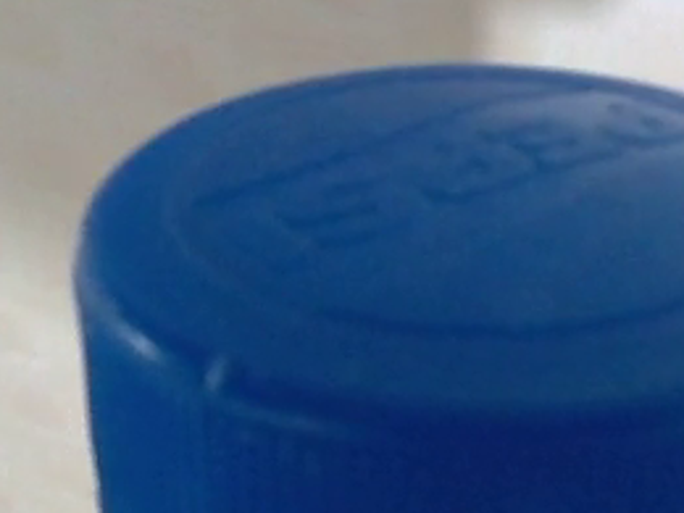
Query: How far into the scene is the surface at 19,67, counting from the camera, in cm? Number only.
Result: 34.1
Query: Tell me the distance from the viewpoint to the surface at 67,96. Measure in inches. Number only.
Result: 13.5
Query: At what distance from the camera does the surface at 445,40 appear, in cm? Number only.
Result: 28.6
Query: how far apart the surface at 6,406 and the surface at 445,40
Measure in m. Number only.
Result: 0.285
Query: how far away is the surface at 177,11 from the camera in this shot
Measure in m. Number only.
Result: 0.308
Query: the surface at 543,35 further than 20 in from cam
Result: Nope.
